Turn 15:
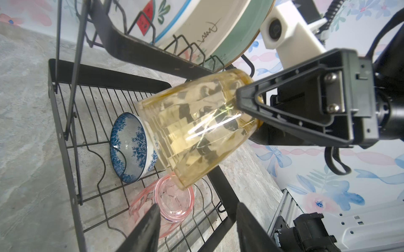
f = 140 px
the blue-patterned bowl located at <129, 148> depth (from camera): 11.7 in.
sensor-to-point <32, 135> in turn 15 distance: 9.3 in.
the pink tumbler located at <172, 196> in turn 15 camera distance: 8.0 in.
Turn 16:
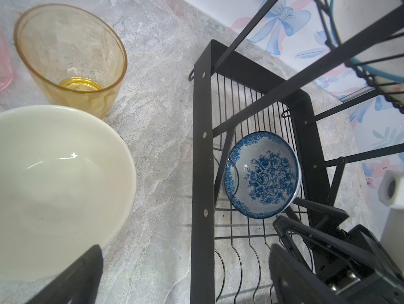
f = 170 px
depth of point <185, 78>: 12.6 in.
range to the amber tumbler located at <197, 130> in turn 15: 4.2 in.
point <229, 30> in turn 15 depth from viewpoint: 5.8 in.
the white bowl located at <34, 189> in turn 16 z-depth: 5.4 in.
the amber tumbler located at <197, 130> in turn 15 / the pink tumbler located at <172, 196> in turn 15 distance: 5.4 in.
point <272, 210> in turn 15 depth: 20.4 in.
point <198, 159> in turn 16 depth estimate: 9.6 in.
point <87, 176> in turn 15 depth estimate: 9.8 in.
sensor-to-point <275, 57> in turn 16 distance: 21.2 in.
